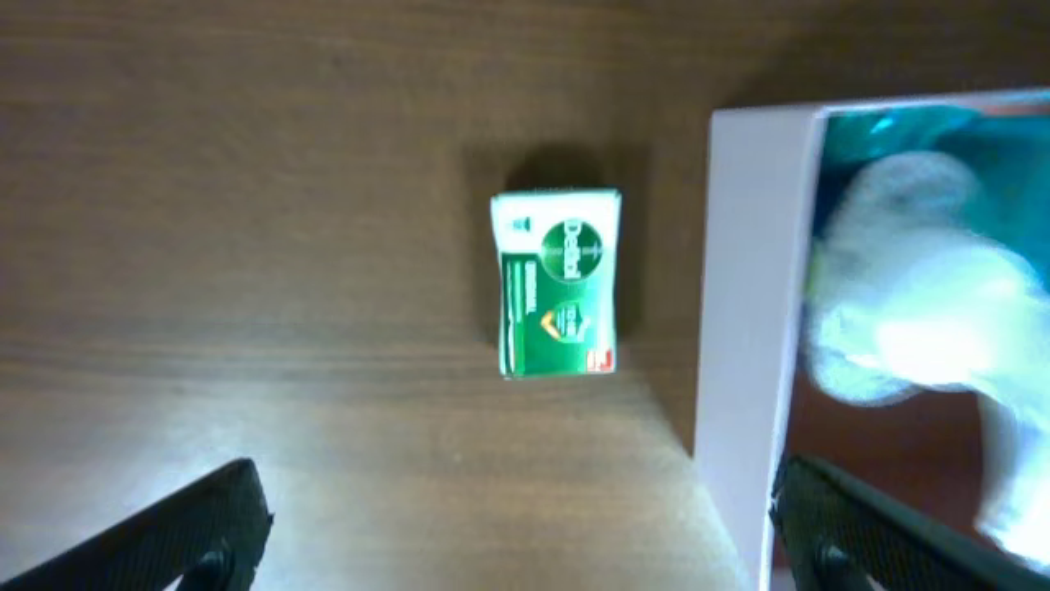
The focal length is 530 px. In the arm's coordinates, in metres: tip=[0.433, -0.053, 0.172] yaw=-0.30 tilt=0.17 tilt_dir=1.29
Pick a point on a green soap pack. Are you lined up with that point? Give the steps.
Green soap pack: pixel (555, 227)
Spot straight below the gripper: (527, 278)
Offset right in the picture ~ 0.012 m
Offset up in the picture ~ 0.023 m
Picture right, in the arm's axes = (cos(yaw), sin(yaw)) = (cos(-0.30), sin(-0.30)) = (0.955, -0.296)
Picture up, in the arm's axes = (-sin(yaw), cos(yaw)) = (0.296, 0.955)
Move = offset right * picture right + offset up * picture up = 0.012 * (0.955, -0.296) + 0.023 * (0.296, 0.955) = (0.018, 0.018) m
New position = tip + move = (0.433, -0.053) + (0.018, 0.018) = (0.451, -0.035) m
Length of the move = sqrt(0.018**2 + 0.018**2) = 0.025 m
Lined up (within 0.02 m)? 0.025 >= 0.02, so no
